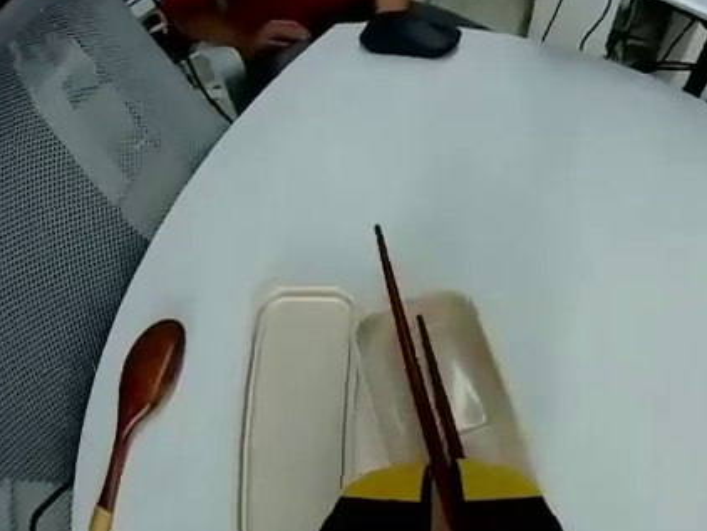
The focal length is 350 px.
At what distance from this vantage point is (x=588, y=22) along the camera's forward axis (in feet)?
3.81

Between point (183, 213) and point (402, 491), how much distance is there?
233mm

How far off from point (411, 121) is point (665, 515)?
0.949 feet

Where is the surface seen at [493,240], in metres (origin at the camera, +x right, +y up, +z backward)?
(0.073, 0.014, -0.177)

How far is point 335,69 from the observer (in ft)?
0.99

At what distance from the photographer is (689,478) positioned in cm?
8.8

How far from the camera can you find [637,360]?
0.417 ft

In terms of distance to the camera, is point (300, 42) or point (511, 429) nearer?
point (511, 429)

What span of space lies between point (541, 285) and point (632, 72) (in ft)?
1.03

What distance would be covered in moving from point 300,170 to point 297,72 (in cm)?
15.4

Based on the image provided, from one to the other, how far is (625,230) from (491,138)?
10.8 centimetres

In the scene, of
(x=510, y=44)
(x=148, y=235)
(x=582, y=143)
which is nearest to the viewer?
(x=582, y=143)

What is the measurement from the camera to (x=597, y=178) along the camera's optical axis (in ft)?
0.61

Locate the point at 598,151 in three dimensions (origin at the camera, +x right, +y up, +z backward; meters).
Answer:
(0.167, 0.088, -0.199)

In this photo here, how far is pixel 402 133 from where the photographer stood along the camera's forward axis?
9.19 inches

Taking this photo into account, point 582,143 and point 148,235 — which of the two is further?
point 148,235

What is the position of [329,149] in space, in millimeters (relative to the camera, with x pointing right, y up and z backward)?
(-19, 80, -238)

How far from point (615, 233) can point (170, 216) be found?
301 mm

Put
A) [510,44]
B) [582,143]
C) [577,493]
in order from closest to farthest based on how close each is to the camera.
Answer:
[577,493] → [582,143] → [510,44]

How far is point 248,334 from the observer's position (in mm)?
178

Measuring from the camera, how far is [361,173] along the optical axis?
22.0 cm

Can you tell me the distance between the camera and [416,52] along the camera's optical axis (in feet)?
0.94

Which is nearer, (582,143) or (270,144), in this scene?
(582,143)
